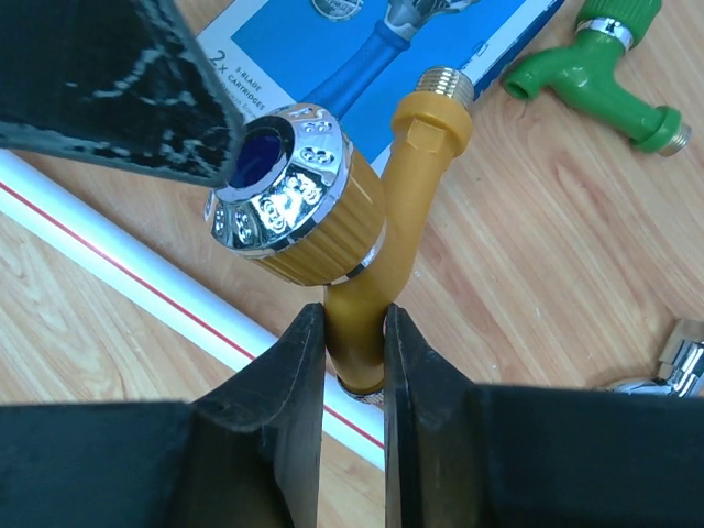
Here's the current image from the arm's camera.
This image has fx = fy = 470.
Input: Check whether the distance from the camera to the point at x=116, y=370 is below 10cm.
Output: no
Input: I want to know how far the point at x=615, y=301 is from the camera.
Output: 27.8cm or so.
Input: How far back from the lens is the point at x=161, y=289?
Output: I'd estimate 22.0cm.
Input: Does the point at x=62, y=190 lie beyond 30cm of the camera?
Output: no
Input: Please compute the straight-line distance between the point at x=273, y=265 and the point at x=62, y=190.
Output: It's about 17.0cm.
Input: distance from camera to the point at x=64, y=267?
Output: Looks like 24.0cm.
